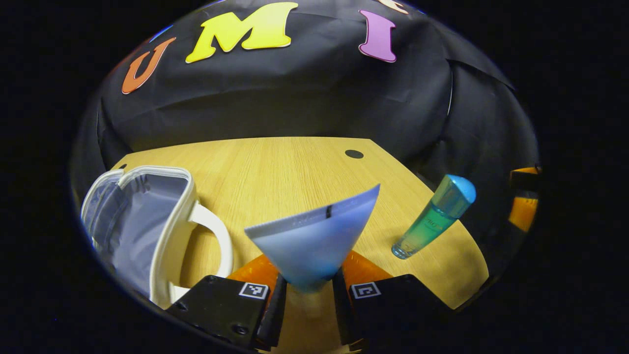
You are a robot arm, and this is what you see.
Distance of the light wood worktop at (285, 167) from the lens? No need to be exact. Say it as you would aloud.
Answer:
Thirty-three centimetres
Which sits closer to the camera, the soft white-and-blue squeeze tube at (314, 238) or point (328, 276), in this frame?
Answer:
The soft white-and-blue squeeze tube at (314, 238)
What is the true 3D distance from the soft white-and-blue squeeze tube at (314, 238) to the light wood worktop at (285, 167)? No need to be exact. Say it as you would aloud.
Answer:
Twenty-seven centimetres
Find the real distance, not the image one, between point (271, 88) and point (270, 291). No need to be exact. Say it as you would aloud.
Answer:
Forty-six centimetres
